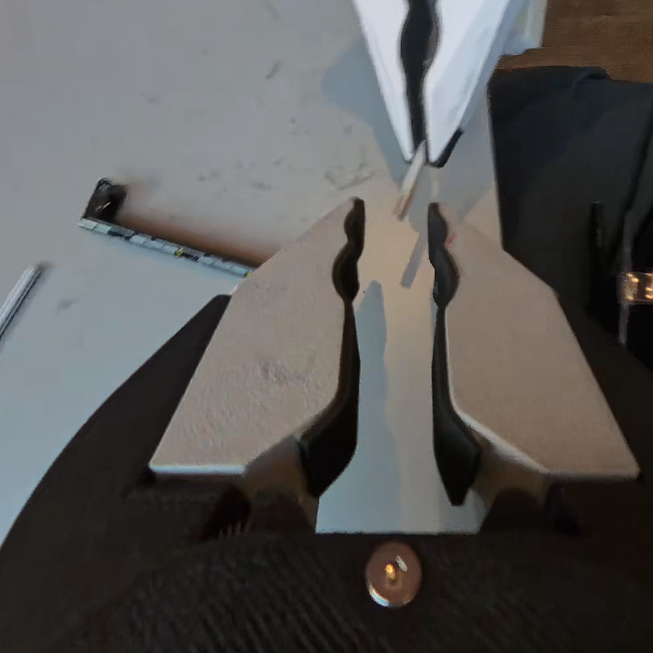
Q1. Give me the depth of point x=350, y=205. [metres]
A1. 0.123 metres.

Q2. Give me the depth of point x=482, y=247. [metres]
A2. 0.103 metres.

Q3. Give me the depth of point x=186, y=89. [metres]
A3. 0.226 metres.

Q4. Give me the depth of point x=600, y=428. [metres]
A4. 0.067 metres.

